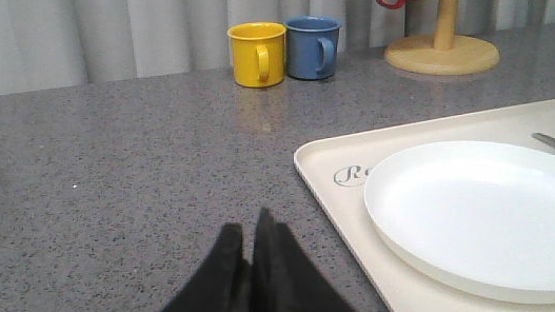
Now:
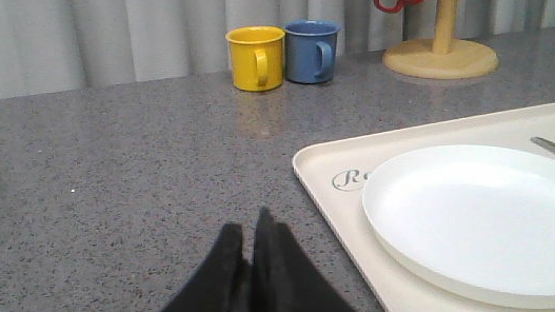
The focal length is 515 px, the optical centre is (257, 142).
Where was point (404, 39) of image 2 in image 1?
[406, 35]
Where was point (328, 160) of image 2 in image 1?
[329, 156]
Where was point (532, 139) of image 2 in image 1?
[534, 135]
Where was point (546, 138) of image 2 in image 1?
[547, 134]
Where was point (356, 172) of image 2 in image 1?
[357, 168]
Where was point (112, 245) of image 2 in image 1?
[114, 240]
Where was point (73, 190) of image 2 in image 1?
[75, 185]
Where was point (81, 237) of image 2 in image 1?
[83, 232]
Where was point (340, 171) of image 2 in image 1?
[342, 167]
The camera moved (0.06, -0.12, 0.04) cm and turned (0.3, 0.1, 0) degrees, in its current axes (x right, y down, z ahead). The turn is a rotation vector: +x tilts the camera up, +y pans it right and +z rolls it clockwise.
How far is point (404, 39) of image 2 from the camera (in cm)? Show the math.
Same point in image 1: (406, 35)
Lens distortion: small
Corrected for the turn = (406, 35) rotated by (-0.3, -0.1, 0) degrees = (405, 38)
Parallax in x = 405 - 404 = 1 px, too small to triangulate
Depth by eye ≈ 81.1 cm
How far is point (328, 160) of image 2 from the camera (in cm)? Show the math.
Same point in image 1: (329, 156)
Lens distortion: small
Corrected for the turn = (329, 156) rotated by (-0.3, -0.1, 0) degrees = (328, 159)
Parallax in y = 159 - 160 = -1 px, too small to triangulate
Depth by eye ≈ 48.9 cm
